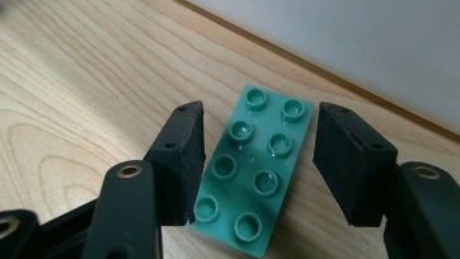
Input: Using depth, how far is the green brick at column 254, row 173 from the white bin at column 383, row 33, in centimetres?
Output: 6.5 cm
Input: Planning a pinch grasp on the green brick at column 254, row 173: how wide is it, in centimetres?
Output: 3.0 cm
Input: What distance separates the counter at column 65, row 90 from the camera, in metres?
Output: 0.147 m
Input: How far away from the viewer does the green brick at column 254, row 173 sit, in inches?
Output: 4.1 in
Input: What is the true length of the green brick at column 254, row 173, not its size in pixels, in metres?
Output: 0.062 m
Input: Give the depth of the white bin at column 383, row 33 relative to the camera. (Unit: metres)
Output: 0.088 m
